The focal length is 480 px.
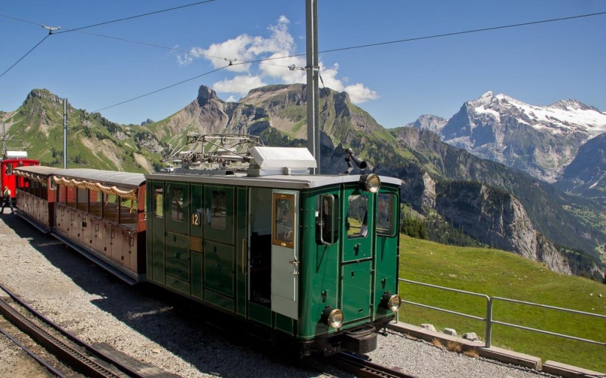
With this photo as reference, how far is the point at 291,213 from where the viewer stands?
8.46 metres

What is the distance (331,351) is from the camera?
28.9 feet

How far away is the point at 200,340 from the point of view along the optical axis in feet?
35.8

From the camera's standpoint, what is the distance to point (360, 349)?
8.69 m

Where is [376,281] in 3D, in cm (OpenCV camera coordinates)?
(148, 188, 963)

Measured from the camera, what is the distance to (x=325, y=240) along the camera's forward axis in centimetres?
858

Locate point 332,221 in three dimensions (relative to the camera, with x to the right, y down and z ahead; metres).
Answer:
(0.53, 0.58, 8.59)

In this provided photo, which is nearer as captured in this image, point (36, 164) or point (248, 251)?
point (248, 251)

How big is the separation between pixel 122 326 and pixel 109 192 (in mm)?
5371

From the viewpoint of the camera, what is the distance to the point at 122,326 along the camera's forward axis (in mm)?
11938

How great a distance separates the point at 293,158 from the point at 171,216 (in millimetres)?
3690

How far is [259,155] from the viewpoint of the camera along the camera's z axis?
395 inches

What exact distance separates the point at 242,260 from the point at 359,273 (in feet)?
7.70

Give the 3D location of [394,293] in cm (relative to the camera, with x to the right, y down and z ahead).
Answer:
(194, 220, 1005)

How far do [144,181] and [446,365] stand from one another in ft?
31.6

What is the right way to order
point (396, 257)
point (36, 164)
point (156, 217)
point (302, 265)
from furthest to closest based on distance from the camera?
point (36, 164)
point (156, 217)
point (396, 257)
point (302, 265)

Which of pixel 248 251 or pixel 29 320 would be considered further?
pixel 29 320

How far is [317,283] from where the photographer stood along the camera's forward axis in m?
8.48

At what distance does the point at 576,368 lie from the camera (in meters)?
9.20

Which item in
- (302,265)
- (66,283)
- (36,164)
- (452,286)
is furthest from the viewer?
(36,164)

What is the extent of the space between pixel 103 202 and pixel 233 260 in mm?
9528

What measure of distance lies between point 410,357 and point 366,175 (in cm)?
398

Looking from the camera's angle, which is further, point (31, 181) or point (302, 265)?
point (31, 181)
